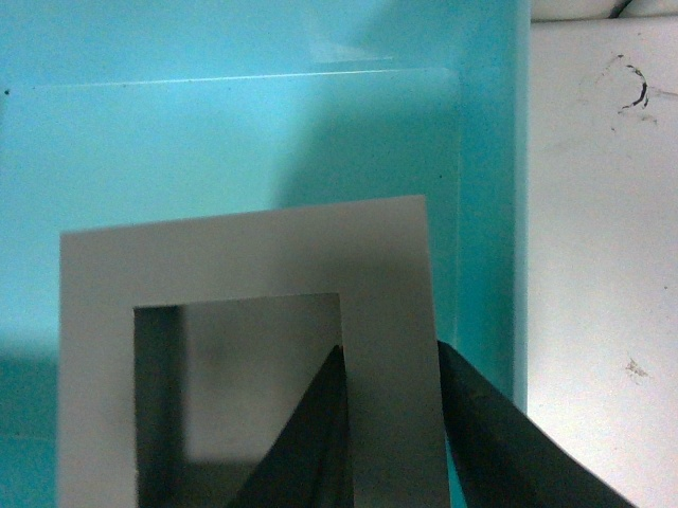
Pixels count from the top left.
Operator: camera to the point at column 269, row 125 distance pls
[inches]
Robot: The point at column 269, row 125 sits about 9.6 inches away.
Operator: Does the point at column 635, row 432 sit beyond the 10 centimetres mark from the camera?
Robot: Yep
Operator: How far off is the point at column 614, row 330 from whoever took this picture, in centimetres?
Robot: Maybe 20.7 centimetres.
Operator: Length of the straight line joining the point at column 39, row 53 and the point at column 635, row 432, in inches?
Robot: That's roughly 14.6 inches.
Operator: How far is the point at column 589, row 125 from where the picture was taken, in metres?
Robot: Around 0.215 metres.
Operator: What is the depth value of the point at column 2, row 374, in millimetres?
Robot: Estimated at 260 millimetres.
